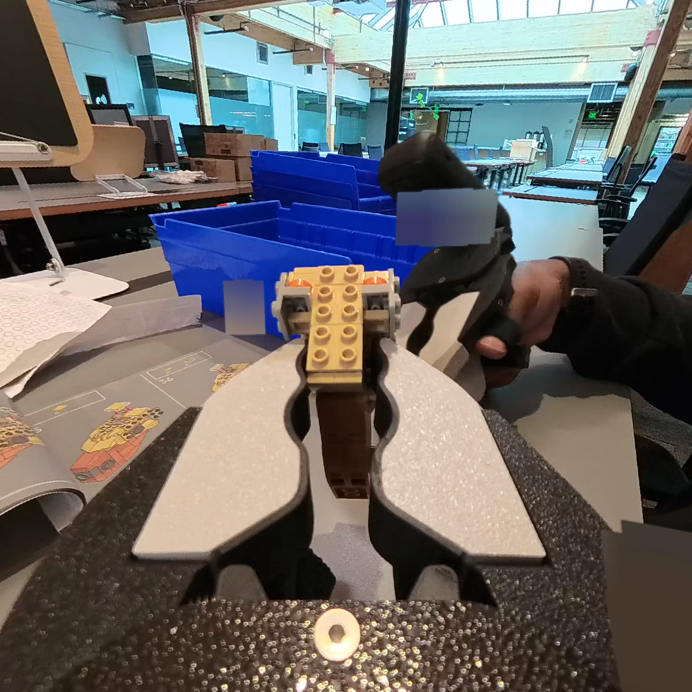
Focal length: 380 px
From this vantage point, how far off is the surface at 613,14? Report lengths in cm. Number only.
539.5

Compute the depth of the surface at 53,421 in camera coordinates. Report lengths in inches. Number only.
10.4

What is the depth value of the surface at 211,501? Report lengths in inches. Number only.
2.7

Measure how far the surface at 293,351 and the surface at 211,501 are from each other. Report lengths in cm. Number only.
5.5

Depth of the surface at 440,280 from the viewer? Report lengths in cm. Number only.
28.0

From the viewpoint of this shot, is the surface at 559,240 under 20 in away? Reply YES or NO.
NO

